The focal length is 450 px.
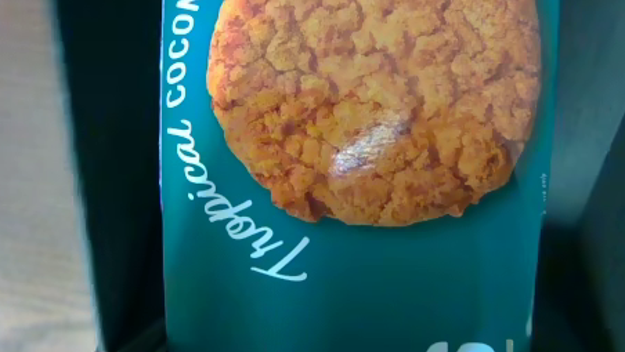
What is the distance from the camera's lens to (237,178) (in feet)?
0.262

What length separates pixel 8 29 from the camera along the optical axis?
0.193m

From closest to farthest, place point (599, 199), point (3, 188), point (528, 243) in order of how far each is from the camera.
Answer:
point (528, 243) < point (599, 199) < point (3, 188)

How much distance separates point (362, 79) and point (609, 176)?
0.170 m

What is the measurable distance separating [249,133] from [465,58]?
1.56 inches

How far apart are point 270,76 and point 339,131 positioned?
0.052ft

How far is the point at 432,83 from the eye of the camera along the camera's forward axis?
0.250 feet

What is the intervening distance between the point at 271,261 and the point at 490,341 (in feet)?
0.127

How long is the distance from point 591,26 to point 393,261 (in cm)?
15.5

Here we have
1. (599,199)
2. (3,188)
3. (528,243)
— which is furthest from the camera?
(3,188)

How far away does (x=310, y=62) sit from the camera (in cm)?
7.9

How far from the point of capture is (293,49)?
8.0 centimetres

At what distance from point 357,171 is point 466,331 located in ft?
0.106

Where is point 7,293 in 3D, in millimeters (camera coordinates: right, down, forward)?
(-172, 67, 261)

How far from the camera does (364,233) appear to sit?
7.6 centimetres

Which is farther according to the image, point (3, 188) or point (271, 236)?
point (3, 188)

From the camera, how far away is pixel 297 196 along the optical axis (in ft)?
0.254

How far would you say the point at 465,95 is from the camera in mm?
76

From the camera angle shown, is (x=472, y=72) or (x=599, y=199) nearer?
(x=472, y=72)

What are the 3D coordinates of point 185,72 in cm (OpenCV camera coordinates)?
(-2.3, -1.9, 8.3)

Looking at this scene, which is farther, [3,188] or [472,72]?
[3,188]

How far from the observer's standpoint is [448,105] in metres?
0.076

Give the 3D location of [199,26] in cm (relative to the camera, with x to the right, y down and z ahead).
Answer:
(-2.1, -2.7, 8.3)
